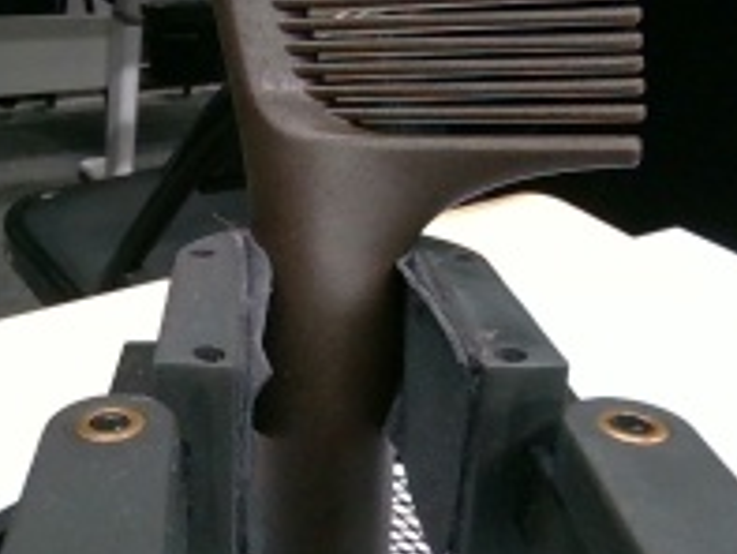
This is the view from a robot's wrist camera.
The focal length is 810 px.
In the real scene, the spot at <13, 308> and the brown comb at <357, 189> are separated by 1.366 metres, point to point.
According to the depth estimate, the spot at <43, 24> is 1.452 metres from the camera.
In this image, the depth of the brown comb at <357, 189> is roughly 0.099 metres.
